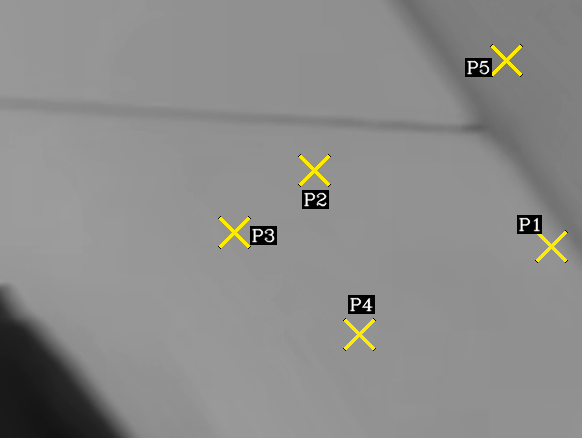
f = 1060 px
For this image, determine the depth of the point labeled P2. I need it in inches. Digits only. 21
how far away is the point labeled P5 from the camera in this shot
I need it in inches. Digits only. 28
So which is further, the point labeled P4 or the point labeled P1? point labeled P1
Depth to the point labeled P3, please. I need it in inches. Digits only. 18
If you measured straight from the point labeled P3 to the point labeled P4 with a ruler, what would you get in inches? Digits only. 3
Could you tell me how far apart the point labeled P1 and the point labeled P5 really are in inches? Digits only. 5
